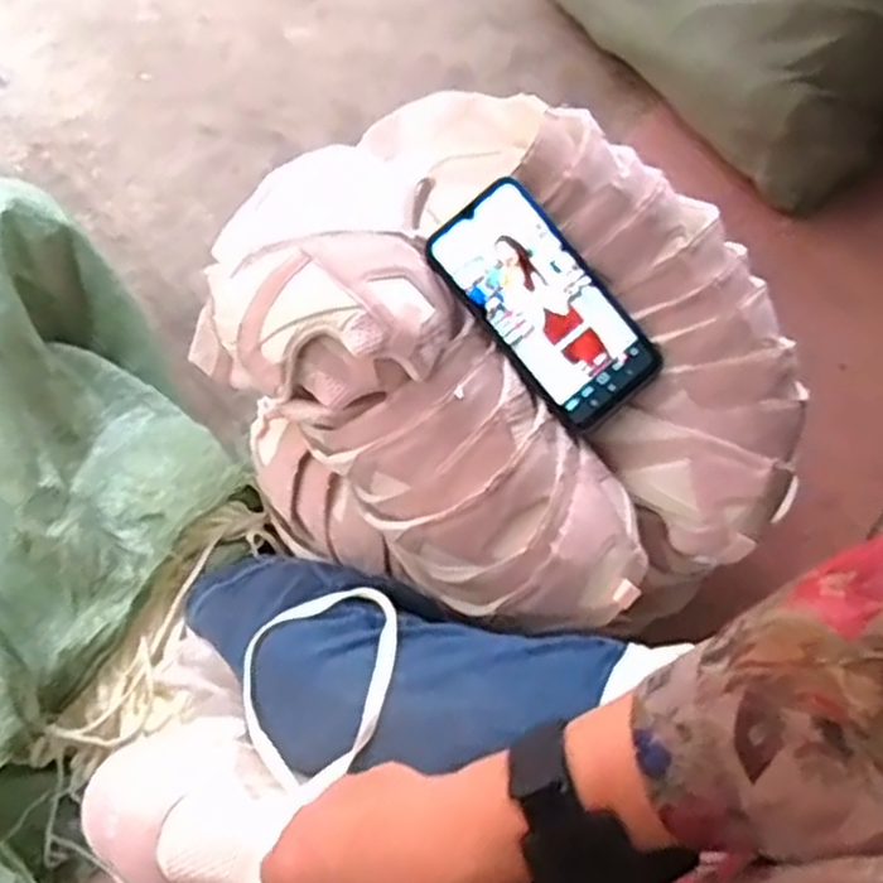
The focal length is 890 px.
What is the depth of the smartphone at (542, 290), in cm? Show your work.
Edges: (462, 208), (623, 402)
True size parallel to the image plane ≈ 16.6 cm
Apparent size = √((623 - 462)² + (402 - 208)²) = 252 px
Depth = focal length · true size / apparent size = 890 · 16.6 / 252 = 58.6 cm
